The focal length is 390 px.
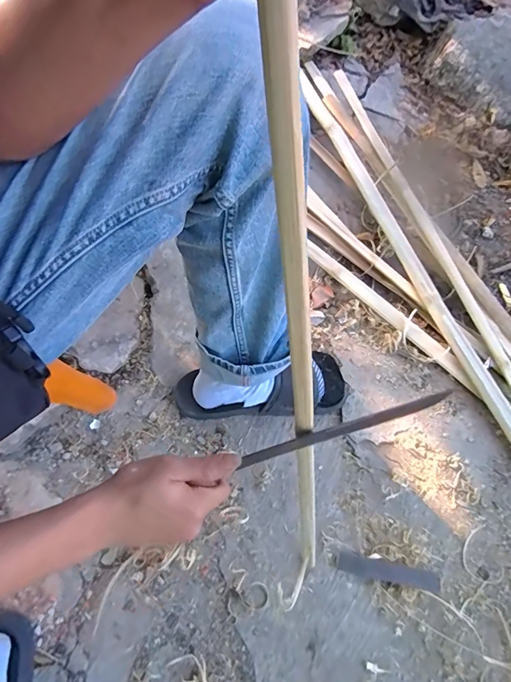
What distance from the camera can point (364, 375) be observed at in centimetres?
69.5

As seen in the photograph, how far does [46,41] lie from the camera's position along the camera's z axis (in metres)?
0.212

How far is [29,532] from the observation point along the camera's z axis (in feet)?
1.011

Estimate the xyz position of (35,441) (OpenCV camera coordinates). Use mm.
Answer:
(-351, 161, 630)

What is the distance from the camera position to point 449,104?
925mm

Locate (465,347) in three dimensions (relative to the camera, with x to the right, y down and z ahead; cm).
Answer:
(36.9, 1.2, 69.3)

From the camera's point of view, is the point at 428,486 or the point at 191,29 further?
the point at 428,486

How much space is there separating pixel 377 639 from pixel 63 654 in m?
0.424

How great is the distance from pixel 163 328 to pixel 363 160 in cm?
54.3

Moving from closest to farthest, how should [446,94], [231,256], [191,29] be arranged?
[191,29], [231,256], [446,94]

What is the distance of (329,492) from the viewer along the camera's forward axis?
62.9cm

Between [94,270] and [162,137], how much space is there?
0.391 ft

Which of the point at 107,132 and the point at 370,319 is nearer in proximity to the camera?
the point at 107,132

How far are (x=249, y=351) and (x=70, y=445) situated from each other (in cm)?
34.4

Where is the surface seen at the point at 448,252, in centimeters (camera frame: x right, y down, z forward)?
(36.4, -16.8, 74.6)

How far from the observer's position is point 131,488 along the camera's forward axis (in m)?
0.336

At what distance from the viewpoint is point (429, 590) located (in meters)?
0.559

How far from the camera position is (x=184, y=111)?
11.02 inches

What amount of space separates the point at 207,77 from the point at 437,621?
703 millimetres

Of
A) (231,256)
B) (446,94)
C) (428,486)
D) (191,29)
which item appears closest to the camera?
(191,29)

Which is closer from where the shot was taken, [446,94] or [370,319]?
[370,319]

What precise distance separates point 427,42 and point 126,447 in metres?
1.117

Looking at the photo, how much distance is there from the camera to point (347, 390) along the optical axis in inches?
26.69
